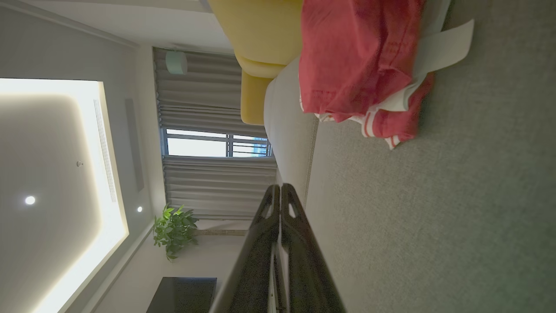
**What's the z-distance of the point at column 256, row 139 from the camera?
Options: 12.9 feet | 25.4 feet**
12.9 feet

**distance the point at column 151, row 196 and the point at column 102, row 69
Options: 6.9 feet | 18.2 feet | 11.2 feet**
6.9 feet

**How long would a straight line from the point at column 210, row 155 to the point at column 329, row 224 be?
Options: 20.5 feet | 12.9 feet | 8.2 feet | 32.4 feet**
12.9 feet

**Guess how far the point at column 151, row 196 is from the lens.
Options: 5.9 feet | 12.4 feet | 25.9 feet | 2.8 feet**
12.4 feet

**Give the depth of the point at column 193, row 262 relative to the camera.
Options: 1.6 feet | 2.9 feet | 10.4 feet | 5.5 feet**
10.4 feet

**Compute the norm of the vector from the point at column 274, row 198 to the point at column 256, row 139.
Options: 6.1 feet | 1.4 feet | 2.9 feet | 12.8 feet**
12.8 feet

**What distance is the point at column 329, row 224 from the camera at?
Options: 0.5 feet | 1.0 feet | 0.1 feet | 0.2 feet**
1.0 feet

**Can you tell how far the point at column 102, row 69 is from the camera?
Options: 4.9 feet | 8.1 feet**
8.1 feet

